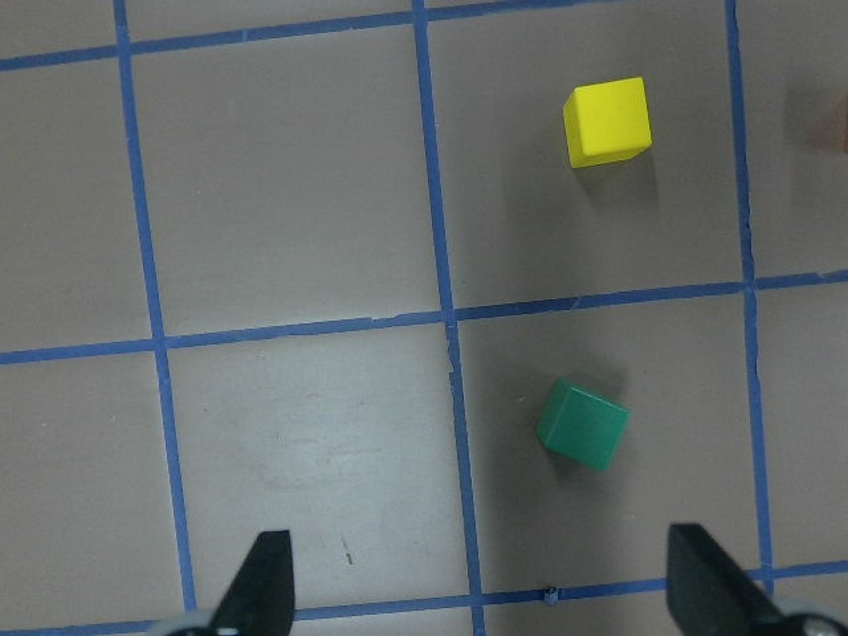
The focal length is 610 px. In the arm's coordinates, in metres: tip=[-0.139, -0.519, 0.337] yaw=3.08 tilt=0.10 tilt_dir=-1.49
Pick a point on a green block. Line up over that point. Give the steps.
Green block: pixel (581, 427)
Where the gripper would land: (453, 385)
Offset right in the picture ~ 0.094 m
Offset up in the picture ~ -0.027 m
Picture right, in the arm's axes = (cos(yaw), sin(yaw)) = (cos(3.08), sin(3.08)) = (-0.998, 0.062)
Picture up, in the arm's axes = (-sin(yaw), cos(yaw)) = (-0.062, -0.998)
Move = offset right * picture right + offset up * picture up = 0.094 * (-0.998, 0.062) + (-0.027) * (-0.062, -0.998) = (-0.092, 0.033) m
Goal = tip + move = (-0.139, -0.519) + (-0.092, 0.033) = (-0.231, -0.486) m
Length of the move = sqrt((-0.092)**2 + 0.033**2) = 0.098 m
Already lined up (within 0.02 m)? 0.098 >= 0.02, so no
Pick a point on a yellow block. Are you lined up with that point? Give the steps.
Yellow block: pixel (607, 126)
Where the gripper would land: (453, 385)
Offset right in the picture ~ 0.115 m
Offset up in the picture ~ 0.192 m
Picture right, in the arm's axes = (cos(yaw), sin(yaw)) = (cos(3.08), sin(3.08)) = (-0.998, 0.062)
Picture up, in the arm's axes = (-sin(yaw), cos(yaw)) = (-0.062, -0.998)
Move = offset right * picture right + offset up * picture up = 0.115 * (-0.998, 0.062) + 0.192 * (-0.062, -0.998) = (-0.127, -0.184) m
Goal = tip + move = (-0.139, -0.519) + (-0.127, -0.184) = (-0.266, -0.703) m
Length of the move = sqrt((-0.127)**2 + (-0.184)**2) = 0.224 m
Lined up (within 0.02 m)? 0.224 >= 0.02, so no
